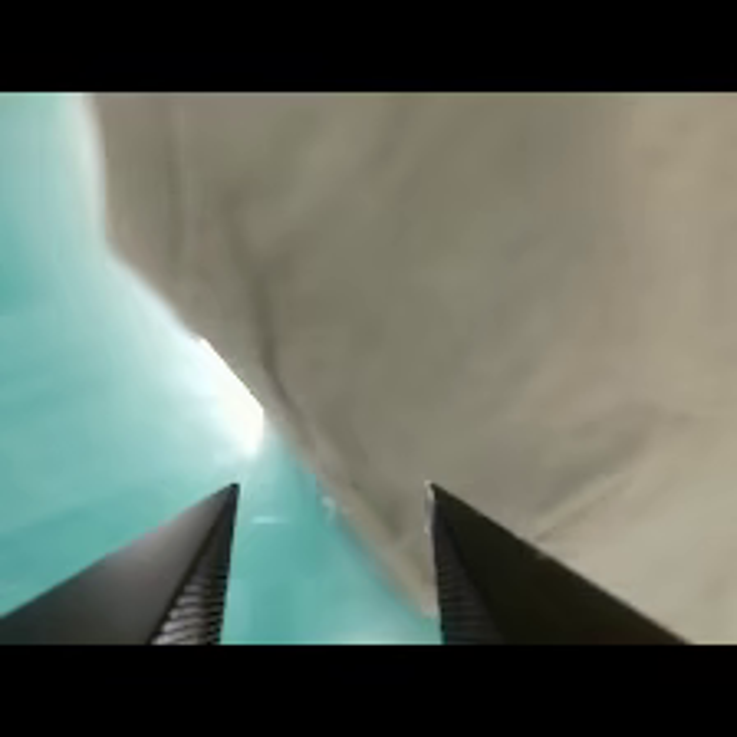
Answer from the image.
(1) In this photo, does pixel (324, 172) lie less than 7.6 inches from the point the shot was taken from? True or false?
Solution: False
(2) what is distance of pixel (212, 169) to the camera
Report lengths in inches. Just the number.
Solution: 9.6
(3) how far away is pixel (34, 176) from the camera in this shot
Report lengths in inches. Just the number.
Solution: 9.8
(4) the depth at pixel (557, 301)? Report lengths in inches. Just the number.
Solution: 10.3
